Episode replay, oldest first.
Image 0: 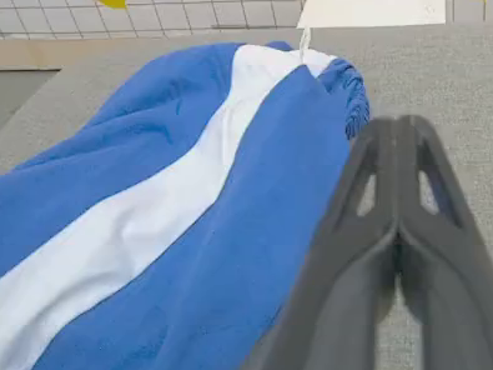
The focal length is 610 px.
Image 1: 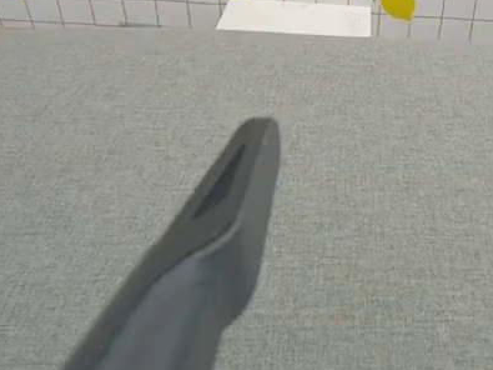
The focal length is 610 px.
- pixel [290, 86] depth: 37.4 centimeters
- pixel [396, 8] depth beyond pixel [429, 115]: 56.0 centimeters
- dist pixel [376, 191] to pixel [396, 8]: 68.5 centimeters
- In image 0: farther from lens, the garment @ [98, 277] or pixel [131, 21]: Pixel [131, 21]
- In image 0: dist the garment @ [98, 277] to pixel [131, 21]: 89.2 centimeters
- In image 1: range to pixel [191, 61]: 40.6 centimeters
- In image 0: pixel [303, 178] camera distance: 27.2 centimeters
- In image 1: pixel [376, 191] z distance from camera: 29.5 centimeters
